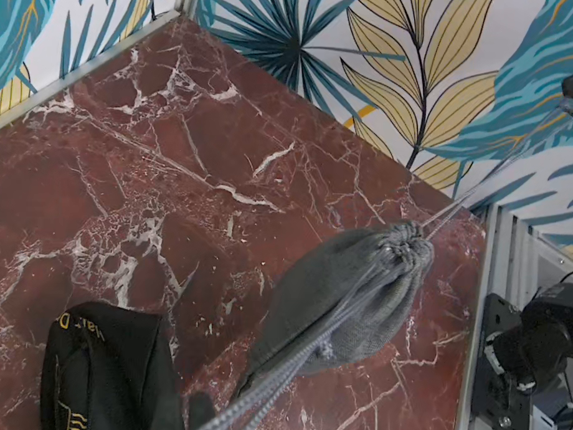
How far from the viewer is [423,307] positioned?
0.706 m

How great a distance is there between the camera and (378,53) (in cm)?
82.1

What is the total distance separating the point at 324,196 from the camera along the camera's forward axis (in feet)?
2.424

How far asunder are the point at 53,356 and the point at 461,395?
1.736ft

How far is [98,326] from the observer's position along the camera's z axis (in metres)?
0.376

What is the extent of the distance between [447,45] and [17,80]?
70.7 centimetres

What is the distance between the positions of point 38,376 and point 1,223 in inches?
7.15

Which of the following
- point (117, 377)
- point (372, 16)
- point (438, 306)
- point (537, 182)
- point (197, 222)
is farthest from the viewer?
point (537, 182)

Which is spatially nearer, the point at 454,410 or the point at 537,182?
the point at 454,410

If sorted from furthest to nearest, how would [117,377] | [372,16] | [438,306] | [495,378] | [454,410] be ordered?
[372,16]
[438,306]
[495,378]
[454,410]
[117,377]

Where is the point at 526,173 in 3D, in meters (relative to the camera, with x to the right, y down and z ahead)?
(0.407, -0.076, 0.869)

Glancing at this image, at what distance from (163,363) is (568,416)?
0.603 meters

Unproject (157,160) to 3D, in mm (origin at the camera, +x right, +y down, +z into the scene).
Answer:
(-200, -78, 617)

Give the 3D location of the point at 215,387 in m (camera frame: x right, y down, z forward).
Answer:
(-0.086, 0.184, 0.493)

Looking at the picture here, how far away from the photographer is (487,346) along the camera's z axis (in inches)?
27.61

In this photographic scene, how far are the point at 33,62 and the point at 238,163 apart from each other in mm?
357

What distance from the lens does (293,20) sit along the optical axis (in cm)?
83.7

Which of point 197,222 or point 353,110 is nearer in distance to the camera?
point 197,222

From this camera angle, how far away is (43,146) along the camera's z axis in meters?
0.535

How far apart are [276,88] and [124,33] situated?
320mm

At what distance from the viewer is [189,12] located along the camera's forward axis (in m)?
0.893

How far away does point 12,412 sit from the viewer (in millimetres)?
381
